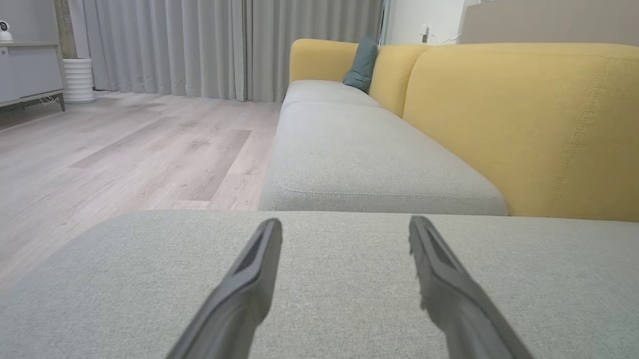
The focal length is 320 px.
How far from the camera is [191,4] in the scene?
3.437 meters

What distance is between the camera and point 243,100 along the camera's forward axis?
3.717 metres

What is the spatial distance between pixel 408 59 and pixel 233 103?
2.299m

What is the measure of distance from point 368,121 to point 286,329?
101.1 centimetres

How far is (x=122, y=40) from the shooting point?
3.522 metres

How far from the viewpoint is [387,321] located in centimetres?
28.1

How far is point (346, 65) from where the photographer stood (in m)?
2.758

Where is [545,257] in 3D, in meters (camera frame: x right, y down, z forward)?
(0.289, 0.100, 0.385)

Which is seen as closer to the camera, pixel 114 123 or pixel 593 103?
pixel 593 103

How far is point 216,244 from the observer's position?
397 mm

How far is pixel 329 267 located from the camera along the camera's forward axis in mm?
353

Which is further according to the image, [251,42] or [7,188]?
[251,42]

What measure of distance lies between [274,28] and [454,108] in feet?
9.703

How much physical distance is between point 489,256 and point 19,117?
312.6cm

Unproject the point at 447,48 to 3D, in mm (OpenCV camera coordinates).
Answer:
(529, -542, 1325)

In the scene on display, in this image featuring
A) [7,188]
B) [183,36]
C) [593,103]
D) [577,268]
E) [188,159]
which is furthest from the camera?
[183,36]

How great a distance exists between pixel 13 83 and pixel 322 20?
2.675 m

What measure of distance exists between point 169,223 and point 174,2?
12.184 feet

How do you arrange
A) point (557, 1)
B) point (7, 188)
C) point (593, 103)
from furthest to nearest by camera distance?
point (7, 188) → point (557, 1) → point (593, 103)

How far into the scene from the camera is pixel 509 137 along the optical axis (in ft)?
2.587

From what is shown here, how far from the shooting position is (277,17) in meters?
3.532

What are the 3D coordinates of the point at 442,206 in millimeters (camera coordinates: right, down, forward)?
(267, 59, 681)
